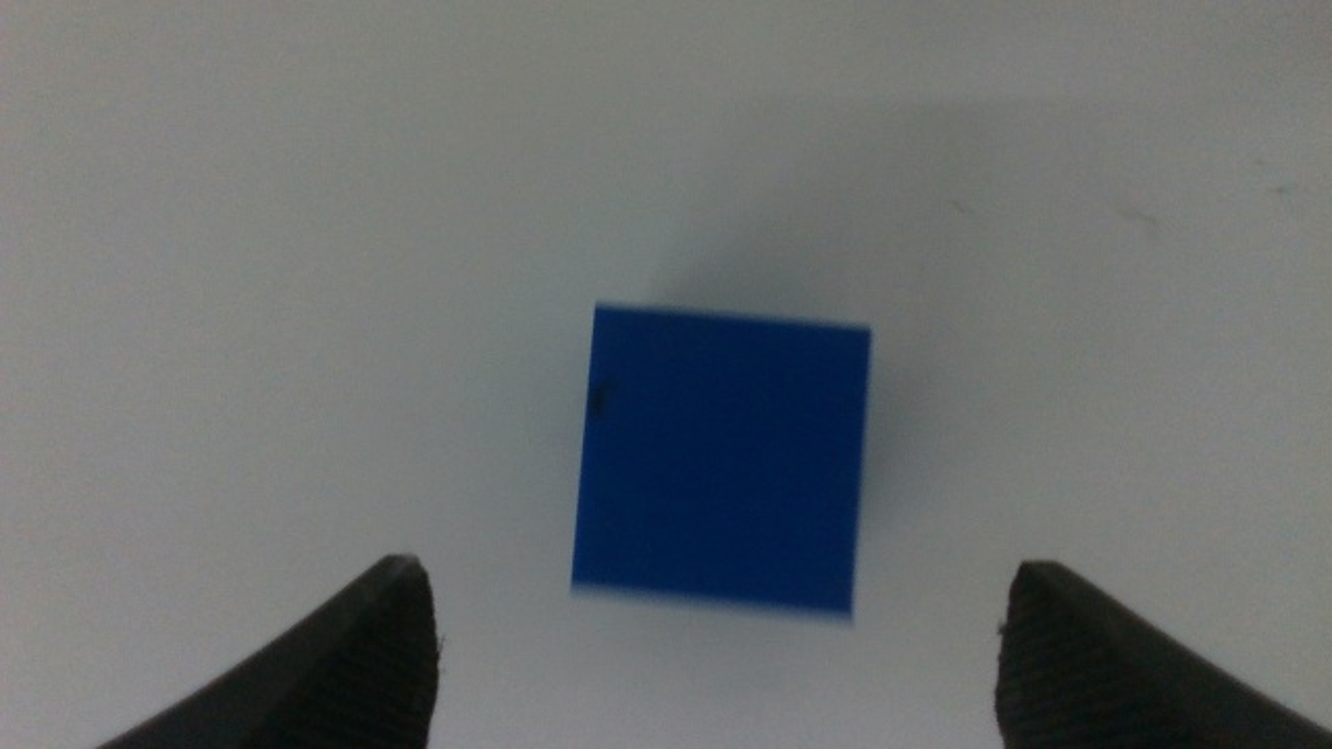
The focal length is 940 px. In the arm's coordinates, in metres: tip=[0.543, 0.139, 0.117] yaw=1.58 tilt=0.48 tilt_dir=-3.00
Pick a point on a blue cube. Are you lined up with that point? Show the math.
Blue cube: pixel (723, 427)
Where the gripper would land: (717, 594)
Error right in the image ≈ 0.001 m
Error up in the image ≈ 0.029 m
Image right, in the arm's axes = (cos(yaw), sin(yaw)) = (cos(1.58), sin(1.58)) = (-0.009, 1.000)
Image up, in the arm's axes = (-sin(yaw), cos(yaw)) = (-1.000, -0.009)
Move = error right × image right + error up × image up = 0.001 × (-0.009, 1.000) + 0.029 × (-1.000, -0.009) = (-0.029, 0.001) m
Target = tip + move = (0.543, 0.139) + (-0.029, 0.001) = (0.514, 0.140) m
Length of the move = √((-0.029)² + 0.001²) = 0.029 m
Lined up (within 0.02 m)? 0.029 ≥ 0.02, so no
